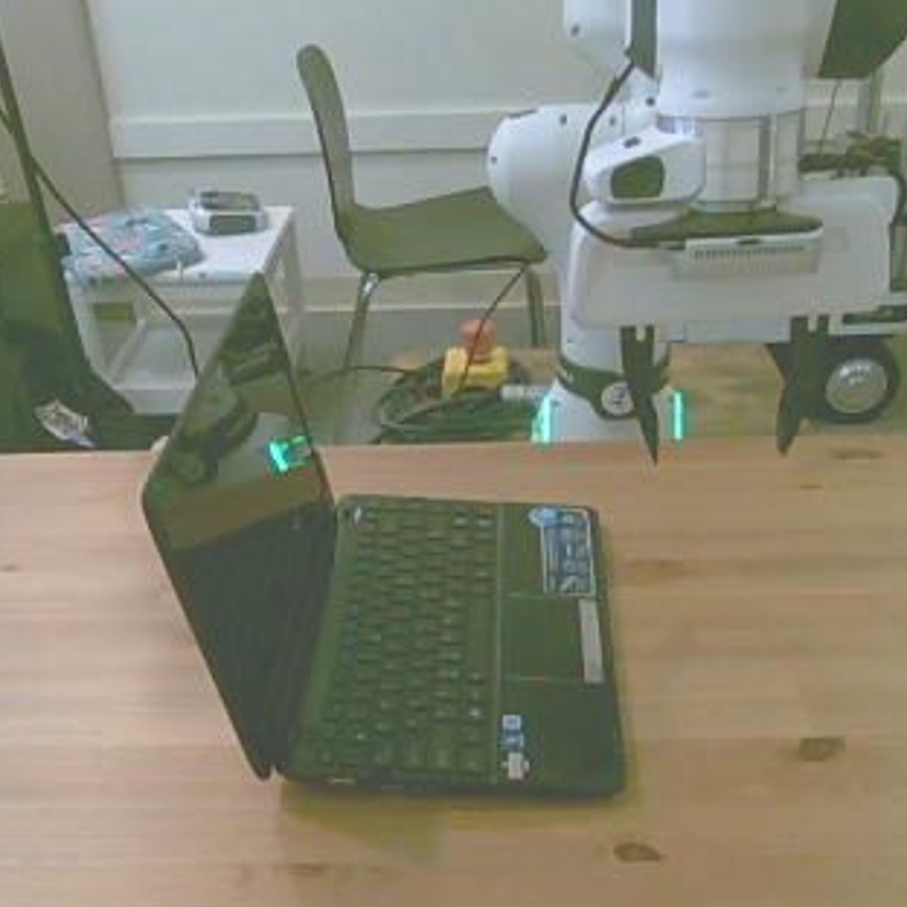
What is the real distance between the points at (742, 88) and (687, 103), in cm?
3.1
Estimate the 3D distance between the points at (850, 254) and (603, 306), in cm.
15.0
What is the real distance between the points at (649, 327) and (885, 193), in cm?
15.8
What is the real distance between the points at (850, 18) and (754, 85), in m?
0.111
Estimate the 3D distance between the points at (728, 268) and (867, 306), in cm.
9.1
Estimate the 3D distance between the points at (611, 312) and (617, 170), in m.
0.088
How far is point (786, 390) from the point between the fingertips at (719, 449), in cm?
5.9
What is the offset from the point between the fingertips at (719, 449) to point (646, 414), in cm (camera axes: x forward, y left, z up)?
-2.1, 5.3, 2.1
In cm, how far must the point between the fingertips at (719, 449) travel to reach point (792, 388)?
6.3
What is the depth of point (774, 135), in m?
0.633
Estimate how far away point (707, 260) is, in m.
0.689
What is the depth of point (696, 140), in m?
0.639
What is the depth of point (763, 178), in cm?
64.3
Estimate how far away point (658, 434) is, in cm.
75.1
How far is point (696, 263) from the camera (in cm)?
69.0
